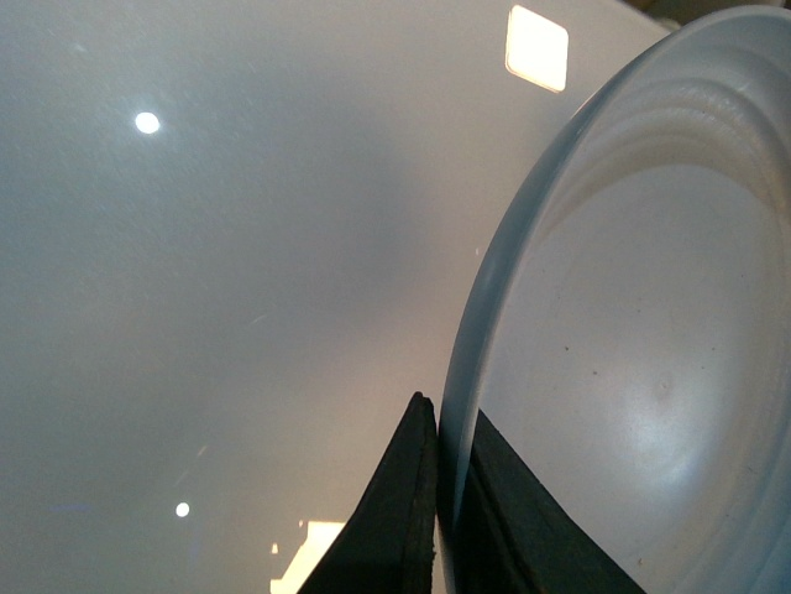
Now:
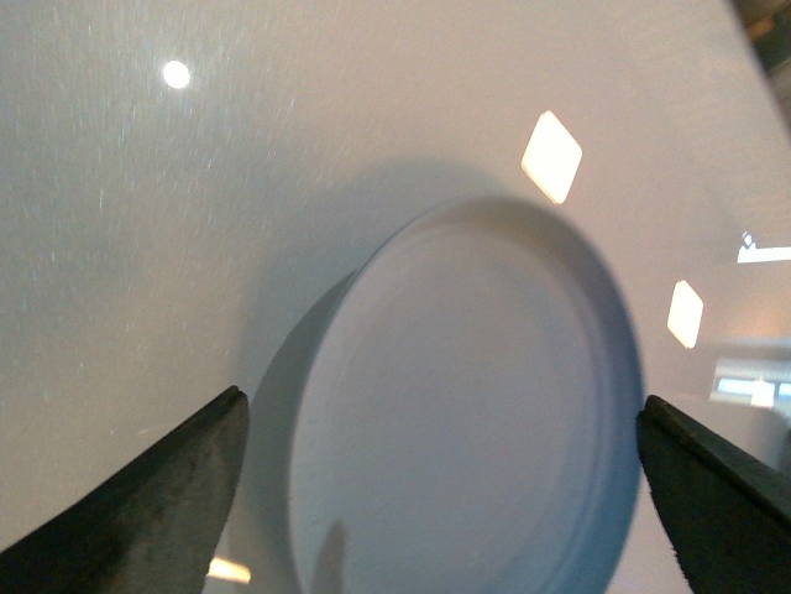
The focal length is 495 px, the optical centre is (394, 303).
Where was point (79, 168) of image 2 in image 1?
out of view
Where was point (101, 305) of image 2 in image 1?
out of view
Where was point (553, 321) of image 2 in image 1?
[164, 183]
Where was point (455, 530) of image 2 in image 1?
[99, 338]
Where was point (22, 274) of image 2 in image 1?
out of view
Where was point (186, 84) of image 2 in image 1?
out of view
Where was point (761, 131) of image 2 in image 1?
out of view
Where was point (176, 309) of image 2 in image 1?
out of view
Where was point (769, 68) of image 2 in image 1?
out of view
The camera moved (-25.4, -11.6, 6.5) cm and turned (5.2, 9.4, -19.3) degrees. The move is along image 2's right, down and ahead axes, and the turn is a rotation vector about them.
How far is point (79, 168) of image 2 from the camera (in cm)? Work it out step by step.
In image 1: out of view, so can't triangulate
Depth ≈ 13.8 cm
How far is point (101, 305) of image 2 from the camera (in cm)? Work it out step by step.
In image 1: out of view, so can't triangulate
Depth ≈ 13.9 cm
